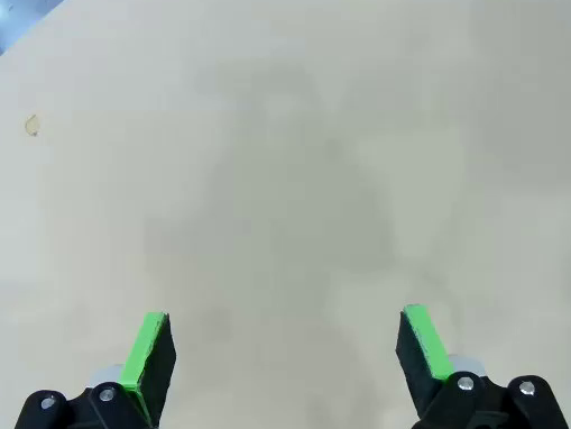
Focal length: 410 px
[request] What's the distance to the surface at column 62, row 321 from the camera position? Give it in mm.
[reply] 266 mm
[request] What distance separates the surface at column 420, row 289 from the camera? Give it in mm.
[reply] 244 mm
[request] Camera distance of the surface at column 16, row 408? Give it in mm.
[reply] 262 mm
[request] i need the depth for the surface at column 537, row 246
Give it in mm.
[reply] 238 mm
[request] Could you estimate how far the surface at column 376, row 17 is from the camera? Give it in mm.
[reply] 266 mm
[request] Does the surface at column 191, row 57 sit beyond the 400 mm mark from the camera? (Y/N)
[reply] N
